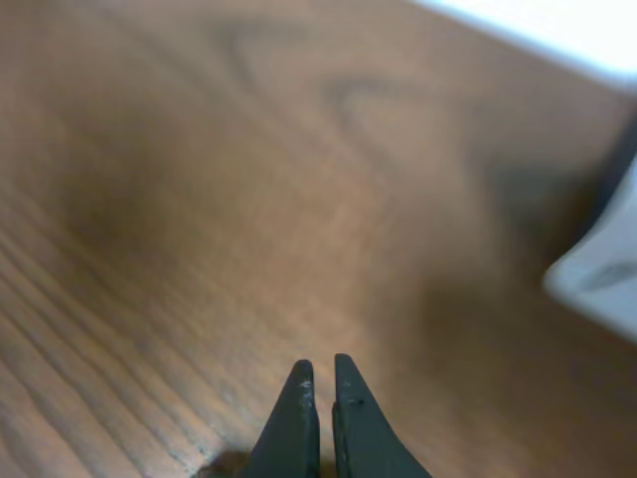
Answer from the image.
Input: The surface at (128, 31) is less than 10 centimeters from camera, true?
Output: No.
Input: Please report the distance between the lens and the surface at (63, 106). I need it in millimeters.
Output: 257 millimeters, roughly.
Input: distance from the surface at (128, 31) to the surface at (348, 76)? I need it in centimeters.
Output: I get 14.9 centimeters.
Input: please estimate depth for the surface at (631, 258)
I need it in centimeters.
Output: Around 17.4 centimeters.
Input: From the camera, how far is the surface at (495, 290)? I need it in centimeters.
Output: Its depth is about 21.5 centimeters.
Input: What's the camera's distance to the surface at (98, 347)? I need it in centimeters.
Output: Its depth is about 20.6 centimeters.
